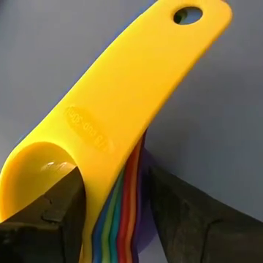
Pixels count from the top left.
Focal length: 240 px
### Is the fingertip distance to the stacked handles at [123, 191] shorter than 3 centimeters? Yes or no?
yes

